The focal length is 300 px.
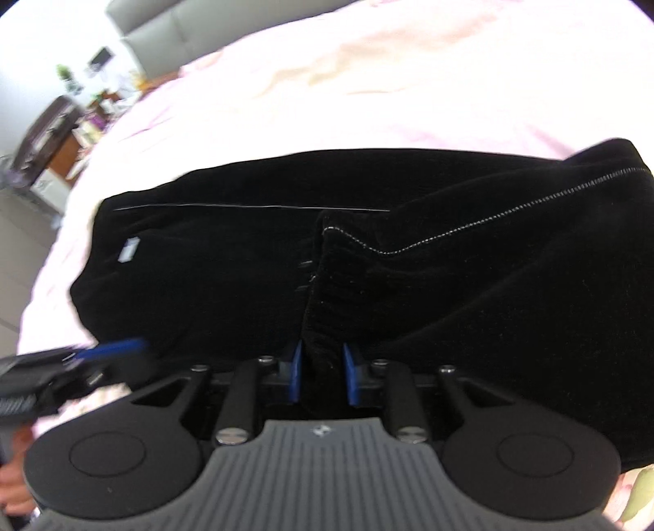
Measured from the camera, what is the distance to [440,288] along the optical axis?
0.562 feet

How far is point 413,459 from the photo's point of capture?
4.9 centimetres

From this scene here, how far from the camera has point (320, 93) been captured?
338mm

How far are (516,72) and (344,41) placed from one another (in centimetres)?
21.8

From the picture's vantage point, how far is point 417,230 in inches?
7.40

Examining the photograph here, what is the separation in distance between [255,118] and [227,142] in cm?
5.3

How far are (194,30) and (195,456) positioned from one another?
1115 mm

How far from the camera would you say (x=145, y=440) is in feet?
0.162

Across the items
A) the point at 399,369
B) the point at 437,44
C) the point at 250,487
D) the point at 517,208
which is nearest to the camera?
the point at 250,487

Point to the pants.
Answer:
[490,306]

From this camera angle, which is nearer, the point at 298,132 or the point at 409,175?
the point at 409,175

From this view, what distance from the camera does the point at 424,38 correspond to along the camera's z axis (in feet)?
0.930

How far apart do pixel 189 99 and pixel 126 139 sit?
21.5cm

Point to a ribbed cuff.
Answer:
[322,286]

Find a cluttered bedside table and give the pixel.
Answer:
[61,135]

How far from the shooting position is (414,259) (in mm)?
181

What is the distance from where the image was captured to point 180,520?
32mm

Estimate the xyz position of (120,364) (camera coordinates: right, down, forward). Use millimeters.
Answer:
(-145, 63, 175)

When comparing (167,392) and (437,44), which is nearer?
(167,392)

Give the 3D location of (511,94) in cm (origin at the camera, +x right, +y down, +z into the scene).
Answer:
(20.2, -19.7, 24.3)
